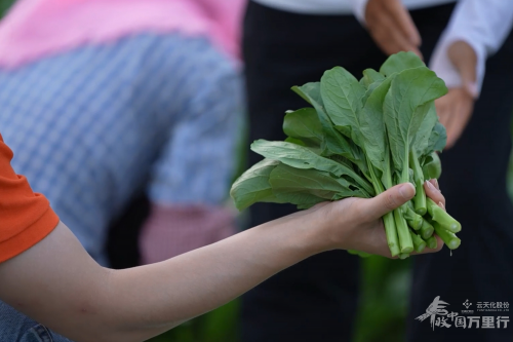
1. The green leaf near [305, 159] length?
Around 5.3 in long.
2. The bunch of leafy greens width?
Around 9.2 in across.
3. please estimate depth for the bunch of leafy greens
That's 46.3 in.
